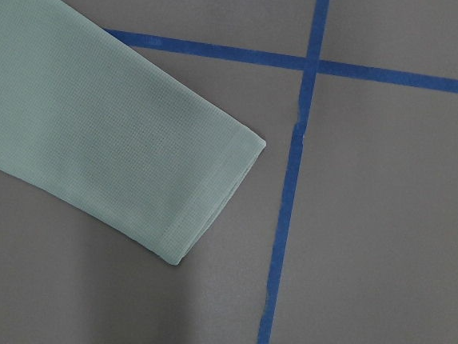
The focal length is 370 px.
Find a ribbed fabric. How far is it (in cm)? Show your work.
Location: (64, 108)
Opposite edges: (25, 180), (119, 42)
Apparent span = √((119 − 25)² + (180 − 42)²) = 167 px
True span ≈ 13.5 cm
Depth = focal length × true span / apparent span = 370 × 13.5 / 167 = 29.9 cm
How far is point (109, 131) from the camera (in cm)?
29.1
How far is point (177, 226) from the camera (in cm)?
29.9
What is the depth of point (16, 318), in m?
0.313
